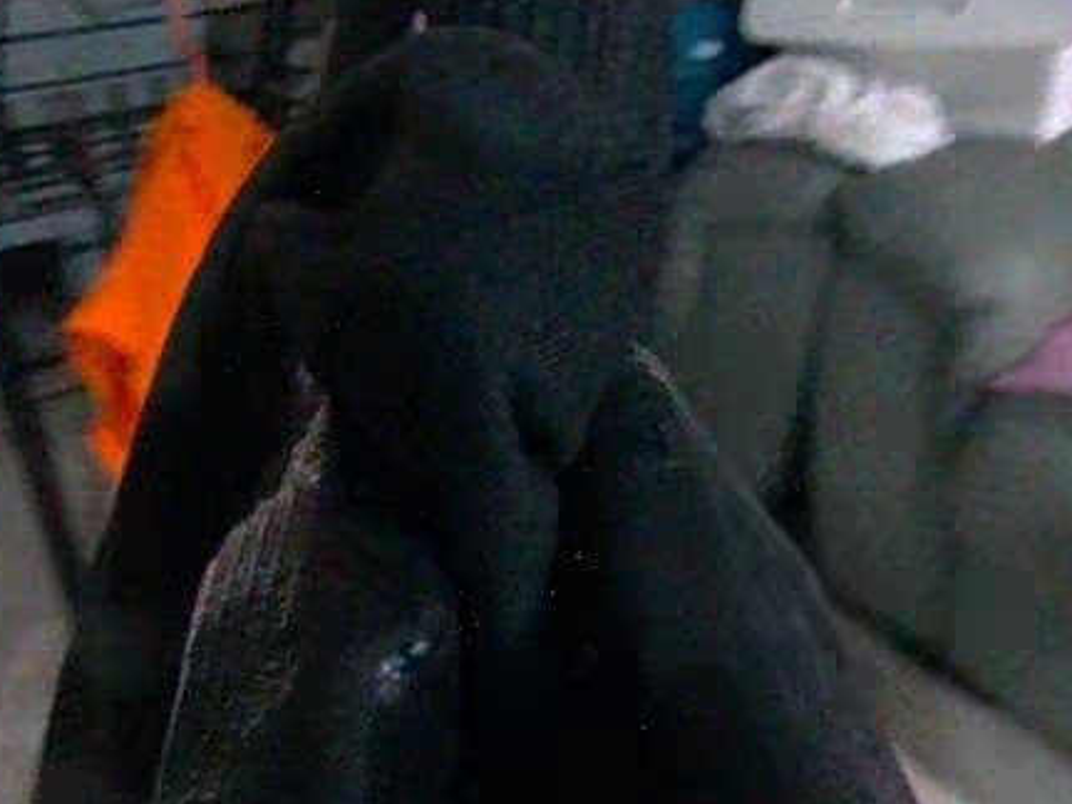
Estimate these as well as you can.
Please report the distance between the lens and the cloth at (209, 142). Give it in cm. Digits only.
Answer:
66.4
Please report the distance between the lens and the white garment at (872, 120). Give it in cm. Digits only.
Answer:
103.1
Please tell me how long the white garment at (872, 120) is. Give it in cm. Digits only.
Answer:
24.9
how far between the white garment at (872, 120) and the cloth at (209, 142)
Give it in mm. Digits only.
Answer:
719
